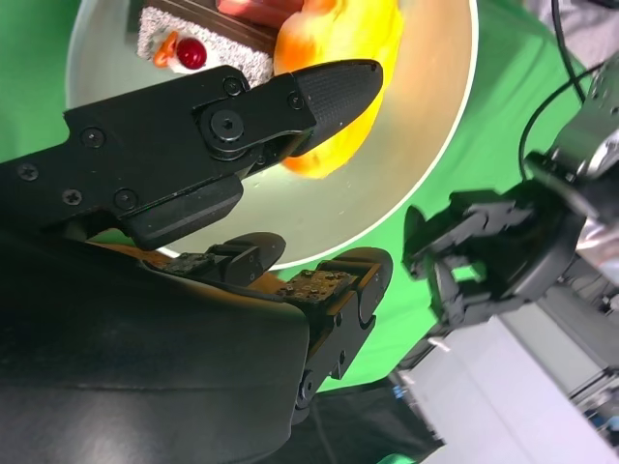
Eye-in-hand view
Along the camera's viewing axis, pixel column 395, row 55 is 22.5 cm out.
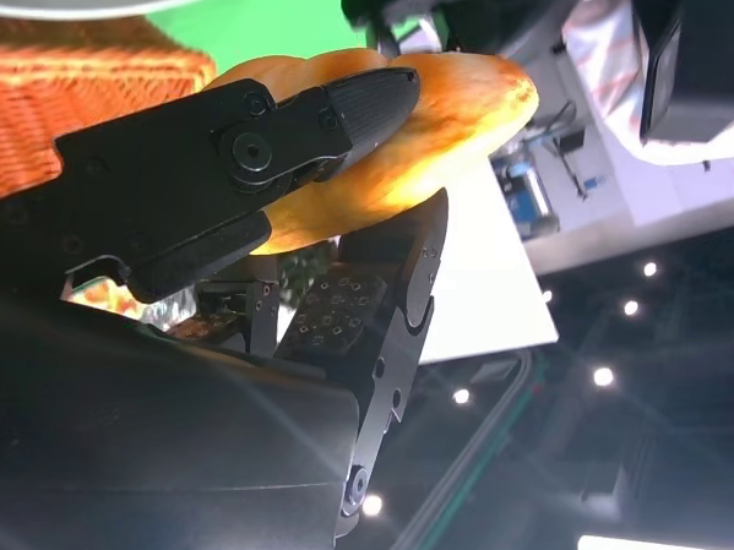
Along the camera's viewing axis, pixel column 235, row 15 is 39.3 cm out.
